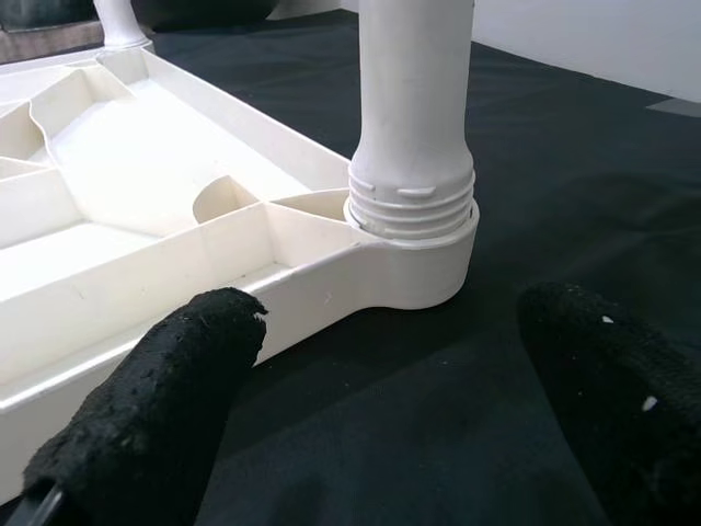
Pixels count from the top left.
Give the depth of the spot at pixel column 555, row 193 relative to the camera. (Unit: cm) Along the camera's viewing axis, the spot at pixel column 555, row 193 is 26.8 cm out.
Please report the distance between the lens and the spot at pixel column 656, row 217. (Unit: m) Seen from the camera, the spot at pixel column 656, row 217 lies at a depth of 0.240 m.
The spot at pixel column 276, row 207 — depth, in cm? The spot at pixel column 276, row 207 lies at roughly 20.1 cm from the camera.
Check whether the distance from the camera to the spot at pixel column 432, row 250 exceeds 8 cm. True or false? true
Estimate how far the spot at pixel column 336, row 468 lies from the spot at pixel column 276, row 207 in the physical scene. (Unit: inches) The spot at pixel column 276, row 207 and the spot at pixel column 336, row 468 sit about 4.4 in from each other.
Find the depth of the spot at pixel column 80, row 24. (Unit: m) The spot at pixel column 80, row 24 lies at roughly 0.739 m from the camera.
